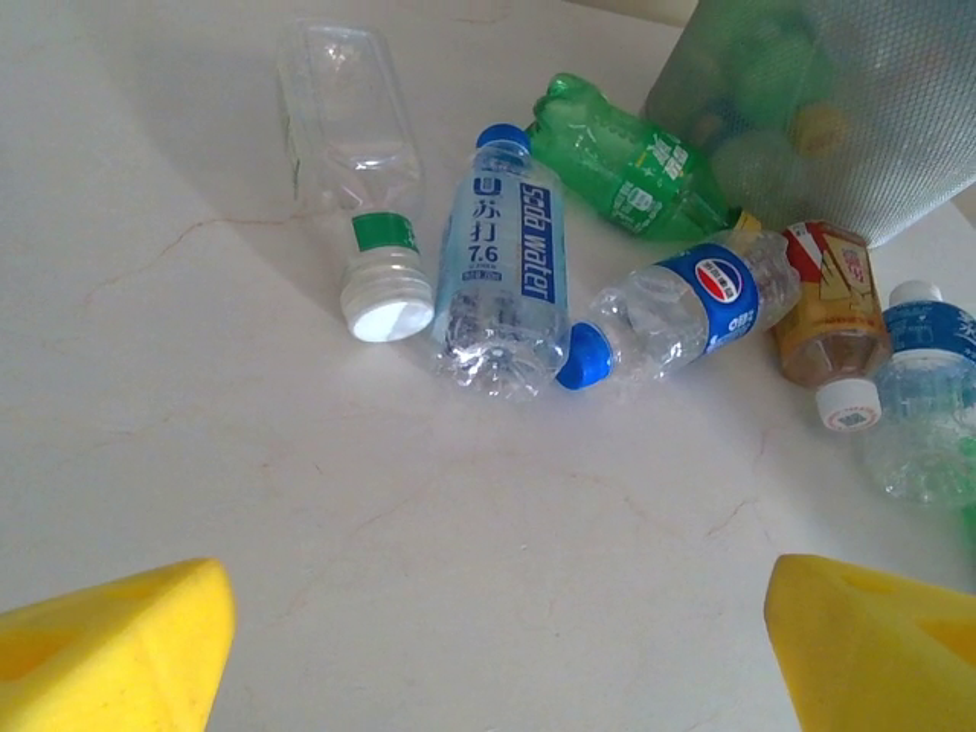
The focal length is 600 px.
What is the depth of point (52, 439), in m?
0.216
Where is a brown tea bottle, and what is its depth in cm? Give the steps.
Pixel: (831, 305)
Edge pixels: (804, 224), (854, 430)
Span in pixels = sqrt((854 - 804)^2 + (430 - 224)^2) = 212 px
Real span: about 13.1 cm
Depth = focal length * real span / span in pixels = 600 * 13.1 / 212 = 37.1 cm
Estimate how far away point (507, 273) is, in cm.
25.7
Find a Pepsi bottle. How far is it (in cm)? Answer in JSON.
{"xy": [687, 313], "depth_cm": 29.3}
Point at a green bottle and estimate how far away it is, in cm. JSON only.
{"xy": [626, 153], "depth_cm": 35.1}
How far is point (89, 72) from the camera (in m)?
0.312
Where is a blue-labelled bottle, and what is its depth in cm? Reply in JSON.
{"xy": [923, 397], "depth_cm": 33.4}
